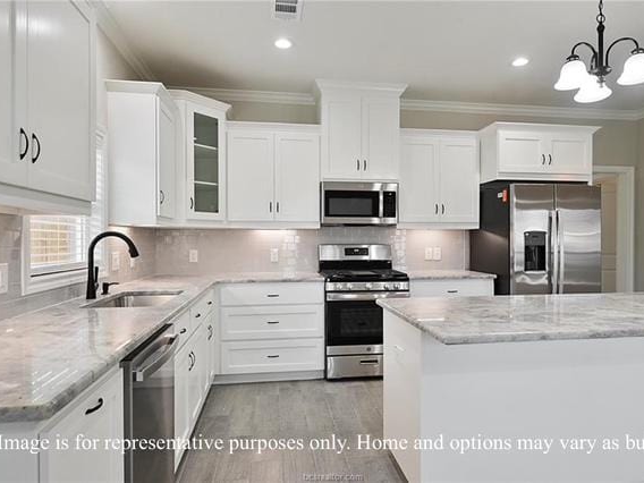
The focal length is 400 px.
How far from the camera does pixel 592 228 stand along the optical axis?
139 inches

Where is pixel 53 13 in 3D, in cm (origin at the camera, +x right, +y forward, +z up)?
(-94, 144, 80)

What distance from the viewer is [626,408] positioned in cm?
170

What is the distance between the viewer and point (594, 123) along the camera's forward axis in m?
4.44

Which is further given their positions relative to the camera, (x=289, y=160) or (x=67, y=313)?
(x=289, y=160)

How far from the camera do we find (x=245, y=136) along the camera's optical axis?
12.0 ft

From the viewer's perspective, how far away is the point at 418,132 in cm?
388

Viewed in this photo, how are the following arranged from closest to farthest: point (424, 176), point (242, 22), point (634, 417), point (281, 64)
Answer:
point (634, 417) < point (242, 22) < point (281, 64) < point (424, 176)

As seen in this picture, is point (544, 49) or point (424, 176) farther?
point (424, 176)

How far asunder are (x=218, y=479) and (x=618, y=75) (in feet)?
14.4

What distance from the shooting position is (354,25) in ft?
8.84

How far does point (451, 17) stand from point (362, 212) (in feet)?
5.65

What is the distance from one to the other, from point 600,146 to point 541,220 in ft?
5.82

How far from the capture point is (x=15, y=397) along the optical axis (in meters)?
0.88

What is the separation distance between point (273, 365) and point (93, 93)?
2.46m

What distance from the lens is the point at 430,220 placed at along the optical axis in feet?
12.9

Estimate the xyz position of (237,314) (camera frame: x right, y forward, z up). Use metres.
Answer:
(-0.71, 3.40, -0.61)

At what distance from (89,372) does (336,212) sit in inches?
112

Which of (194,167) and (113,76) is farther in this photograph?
(194,167)

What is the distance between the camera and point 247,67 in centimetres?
338

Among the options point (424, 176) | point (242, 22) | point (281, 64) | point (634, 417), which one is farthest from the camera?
point (424, 176)

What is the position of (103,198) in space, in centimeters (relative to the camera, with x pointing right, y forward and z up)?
(-141, 264, 27)

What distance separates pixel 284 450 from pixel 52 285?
1530mm
